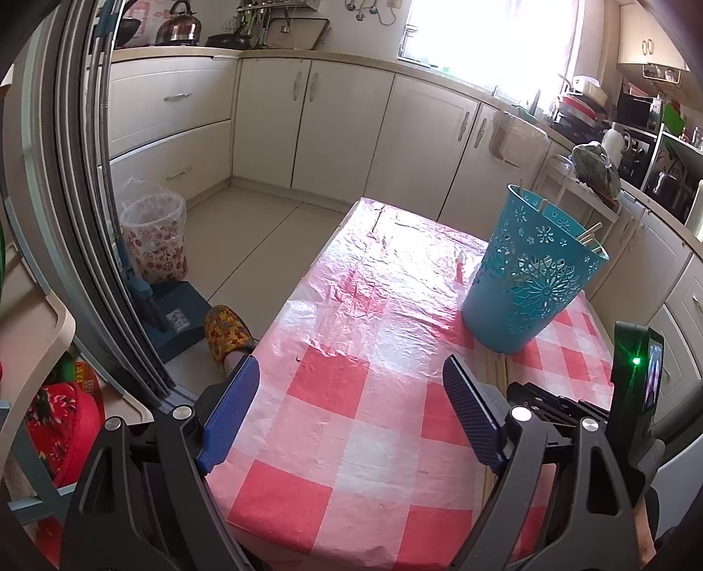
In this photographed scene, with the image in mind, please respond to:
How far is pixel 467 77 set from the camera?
1148 mm

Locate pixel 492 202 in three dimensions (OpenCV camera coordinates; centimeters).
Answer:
(65.9, -38.0, 108.1)

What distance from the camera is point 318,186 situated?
4.152ft

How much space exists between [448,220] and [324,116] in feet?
2.477

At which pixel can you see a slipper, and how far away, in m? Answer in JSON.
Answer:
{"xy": [226, 331], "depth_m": 0.578}

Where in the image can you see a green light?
(635,361)

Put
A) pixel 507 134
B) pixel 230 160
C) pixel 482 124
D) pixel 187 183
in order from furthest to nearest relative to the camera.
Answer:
pixel 230 160
pixel 187 183
pixel 482 124
pixel 507 134

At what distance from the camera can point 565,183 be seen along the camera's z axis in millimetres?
718

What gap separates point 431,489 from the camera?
147mm

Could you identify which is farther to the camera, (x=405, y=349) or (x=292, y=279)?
(x=292, y=279)

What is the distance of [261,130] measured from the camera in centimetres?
112.7

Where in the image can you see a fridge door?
(57, 197)

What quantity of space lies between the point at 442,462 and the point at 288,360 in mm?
149

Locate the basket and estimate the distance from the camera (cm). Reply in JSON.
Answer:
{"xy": [527, 276], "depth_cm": 21.1}

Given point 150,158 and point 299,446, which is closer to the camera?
point 299,446

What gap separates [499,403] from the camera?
75mm

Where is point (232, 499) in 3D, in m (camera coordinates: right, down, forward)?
(-0.073, 0.132, 0.116)

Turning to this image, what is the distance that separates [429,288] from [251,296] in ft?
2.187

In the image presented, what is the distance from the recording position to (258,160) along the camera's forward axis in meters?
1.235

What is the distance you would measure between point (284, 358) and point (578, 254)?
264 millimetres

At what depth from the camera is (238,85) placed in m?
0.981
